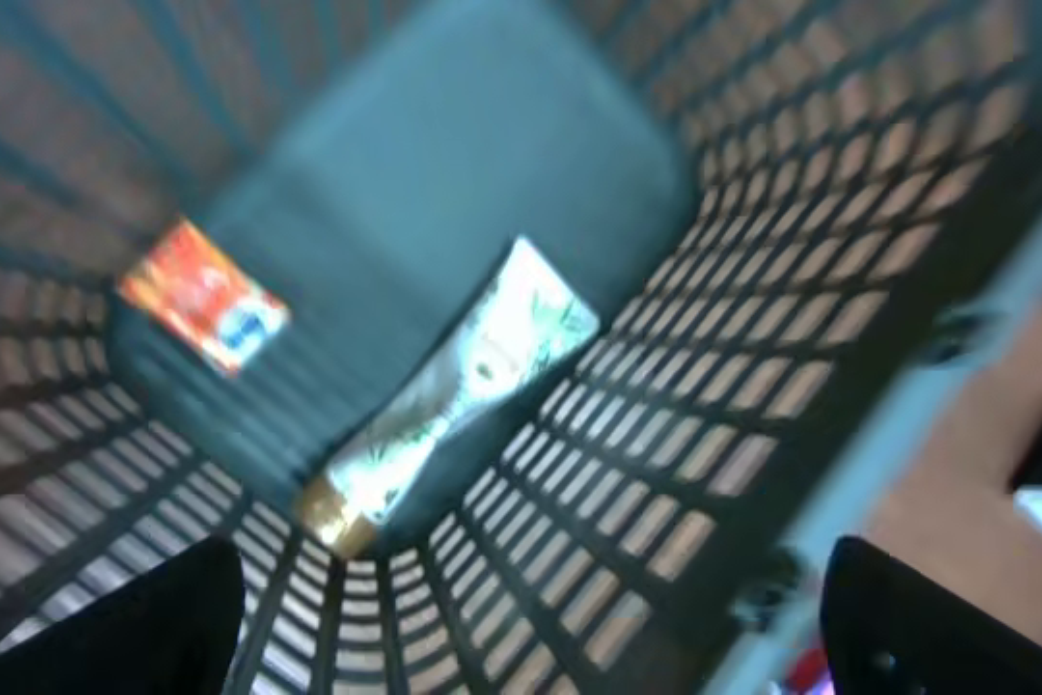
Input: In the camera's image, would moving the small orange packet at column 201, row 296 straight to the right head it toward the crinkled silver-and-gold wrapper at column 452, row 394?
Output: yes
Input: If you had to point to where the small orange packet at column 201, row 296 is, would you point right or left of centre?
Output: left
